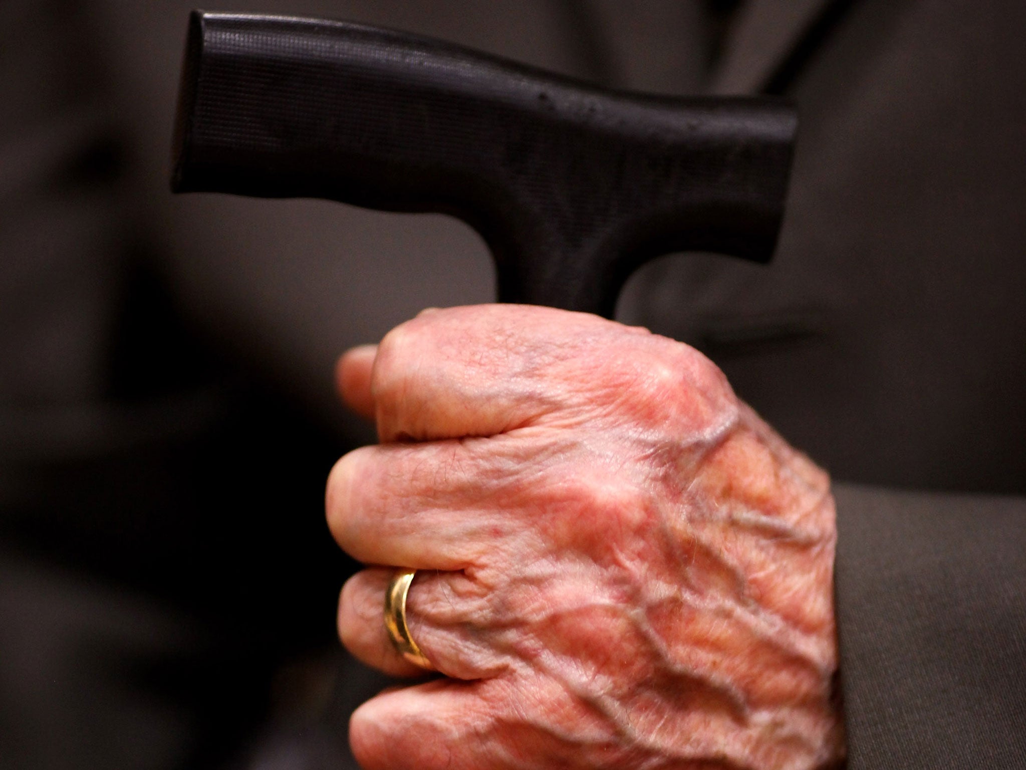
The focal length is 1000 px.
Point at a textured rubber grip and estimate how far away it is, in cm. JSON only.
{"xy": [480, 150], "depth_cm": 20.6}
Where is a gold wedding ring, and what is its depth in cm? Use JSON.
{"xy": [400, 619], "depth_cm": 20.6}
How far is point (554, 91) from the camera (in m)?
0.209
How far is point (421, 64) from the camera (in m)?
0.200
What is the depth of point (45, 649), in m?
0.267
